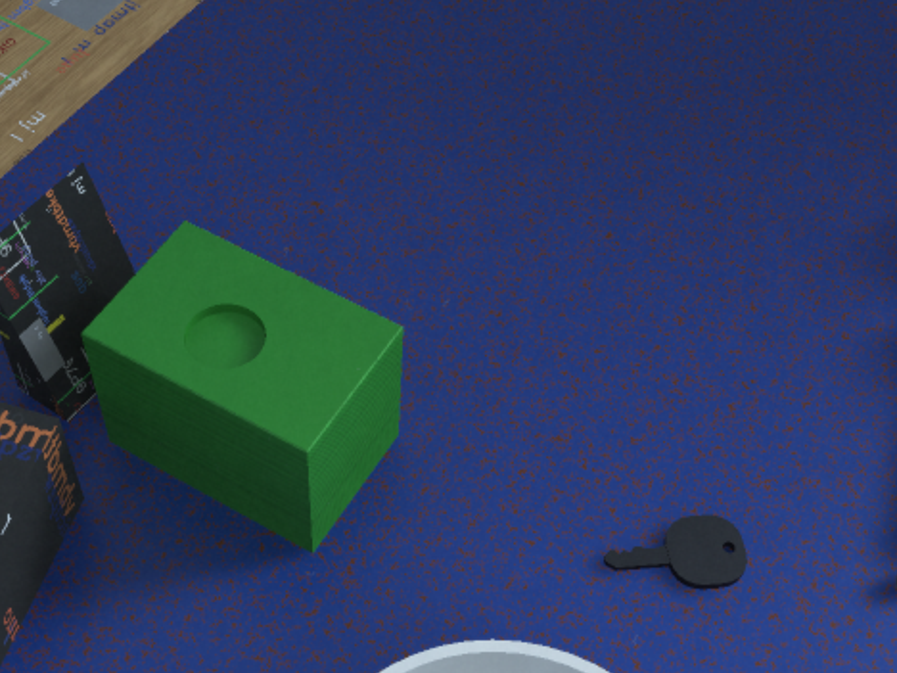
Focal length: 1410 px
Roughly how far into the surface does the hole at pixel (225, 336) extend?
Approximately 0.004m.
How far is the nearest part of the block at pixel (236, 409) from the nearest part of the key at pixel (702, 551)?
Approximately 0.079m.
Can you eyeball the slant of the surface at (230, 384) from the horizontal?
Approximately 0 deg.
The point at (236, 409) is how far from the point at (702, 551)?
Approximately 0.155m.
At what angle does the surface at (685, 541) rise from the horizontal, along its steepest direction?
Approximately 0 deg.
